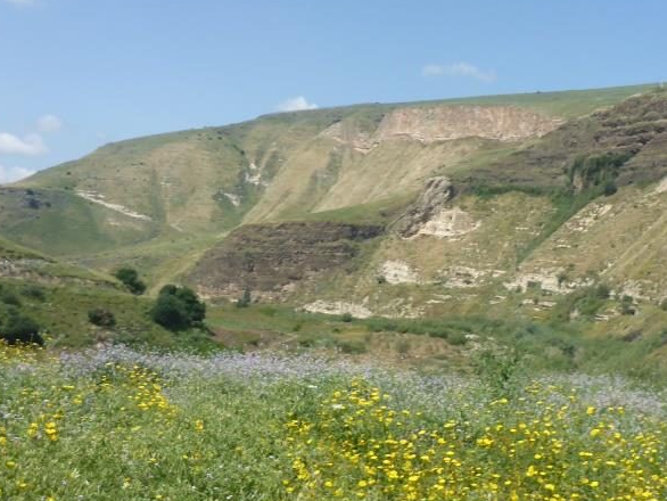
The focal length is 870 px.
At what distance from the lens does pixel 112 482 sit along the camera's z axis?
5.13m

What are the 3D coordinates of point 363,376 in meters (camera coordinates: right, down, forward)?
(0.36, 1.46, 10.11)

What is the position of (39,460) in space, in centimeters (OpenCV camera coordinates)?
(-168, 121, 519)

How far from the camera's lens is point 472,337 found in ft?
205

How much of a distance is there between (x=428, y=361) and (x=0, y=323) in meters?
20.2

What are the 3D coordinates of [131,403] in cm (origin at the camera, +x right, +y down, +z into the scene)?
(-169, 129, 751)

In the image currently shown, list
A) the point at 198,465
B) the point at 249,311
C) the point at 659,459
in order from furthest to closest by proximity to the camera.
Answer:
the point at 249,311 → the point at 659,459 → the point at 198,465

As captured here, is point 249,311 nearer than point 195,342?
No

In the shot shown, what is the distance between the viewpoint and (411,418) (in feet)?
25.5

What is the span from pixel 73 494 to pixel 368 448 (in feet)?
9.17

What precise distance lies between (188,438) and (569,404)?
4564 millimetres

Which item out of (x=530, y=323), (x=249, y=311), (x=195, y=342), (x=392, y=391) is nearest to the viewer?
(x=392, y=391)

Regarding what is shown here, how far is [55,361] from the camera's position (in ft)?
35.6

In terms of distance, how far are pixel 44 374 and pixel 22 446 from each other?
132 inches

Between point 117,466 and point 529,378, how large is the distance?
22.0ft

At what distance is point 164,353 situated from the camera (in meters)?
15.7

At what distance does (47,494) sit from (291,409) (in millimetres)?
3126

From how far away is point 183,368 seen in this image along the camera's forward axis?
12.1 meters

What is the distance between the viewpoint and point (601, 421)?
8.35 metres

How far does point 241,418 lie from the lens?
699 centimetres

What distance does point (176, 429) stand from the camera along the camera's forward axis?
6.35 metres

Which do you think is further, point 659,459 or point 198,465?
point 659,459
